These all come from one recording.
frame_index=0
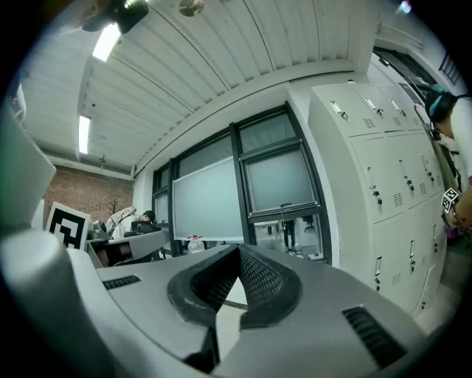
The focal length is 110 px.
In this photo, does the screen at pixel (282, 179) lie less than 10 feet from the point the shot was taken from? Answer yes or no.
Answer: yes
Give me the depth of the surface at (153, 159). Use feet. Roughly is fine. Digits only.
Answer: 7
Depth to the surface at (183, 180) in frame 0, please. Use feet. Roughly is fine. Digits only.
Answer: 7
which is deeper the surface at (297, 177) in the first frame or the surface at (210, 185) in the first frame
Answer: surface at (210, 185) in the first frame
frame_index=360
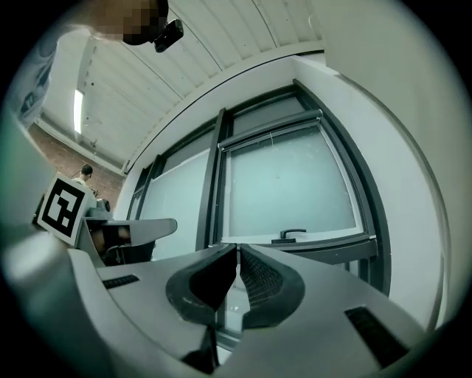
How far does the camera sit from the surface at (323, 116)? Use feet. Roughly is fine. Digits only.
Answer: 2
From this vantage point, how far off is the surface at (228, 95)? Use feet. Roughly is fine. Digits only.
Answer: 4
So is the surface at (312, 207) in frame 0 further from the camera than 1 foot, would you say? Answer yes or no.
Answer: yes
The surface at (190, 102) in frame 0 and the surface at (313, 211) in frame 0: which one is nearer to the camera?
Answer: surface at (313, 211) in frame 0
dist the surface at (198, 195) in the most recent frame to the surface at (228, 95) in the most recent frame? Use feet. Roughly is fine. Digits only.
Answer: 4
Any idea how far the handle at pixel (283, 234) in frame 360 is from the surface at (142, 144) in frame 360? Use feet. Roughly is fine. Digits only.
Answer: 10
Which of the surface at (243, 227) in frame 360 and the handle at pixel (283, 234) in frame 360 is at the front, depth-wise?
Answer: handle at pixel (283, 234) in frame 360
